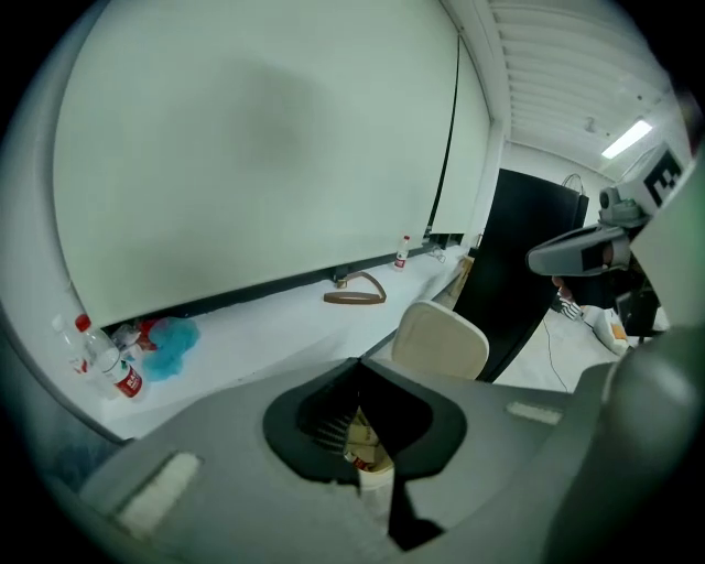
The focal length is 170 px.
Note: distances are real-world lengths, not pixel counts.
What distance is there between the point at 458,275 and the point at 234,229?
2178 millimetres

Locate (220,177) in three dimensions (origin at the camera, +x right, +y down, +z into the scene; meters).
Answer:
(-0.314, -0.236, 0.287)

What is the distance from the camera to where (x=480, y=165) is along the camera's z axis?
5.638 ft

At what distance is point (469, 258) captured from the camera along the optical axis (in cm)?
152.2

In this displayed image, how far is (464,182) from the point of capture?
56.16 inches

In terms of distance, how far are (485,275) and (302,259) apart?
0.785m

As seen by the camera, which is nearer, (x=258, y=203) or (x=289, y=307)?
(x=258, y=203)

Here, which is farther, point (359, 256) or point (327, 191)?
point (359, 256)

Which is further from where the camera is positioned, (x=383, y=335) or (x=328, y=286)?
(x=383, y=335)

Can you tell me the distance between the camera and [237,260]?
40.1cm

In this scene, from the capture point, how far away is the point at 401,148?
2.112 ft

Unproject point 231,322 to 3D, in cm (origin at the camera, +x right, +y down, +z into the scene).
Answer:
(-40.3, 14.0, 45.8)

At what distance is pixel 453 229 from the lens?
1.676 meters

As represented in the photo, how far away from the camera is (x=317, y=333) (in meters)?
0.503

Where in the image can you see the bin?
(375, 485)

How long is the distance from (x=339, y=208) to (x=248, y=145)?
1.157 feet

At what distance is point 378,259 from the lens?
1045 mm

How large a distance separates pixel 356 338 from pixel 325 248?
0.377 meters
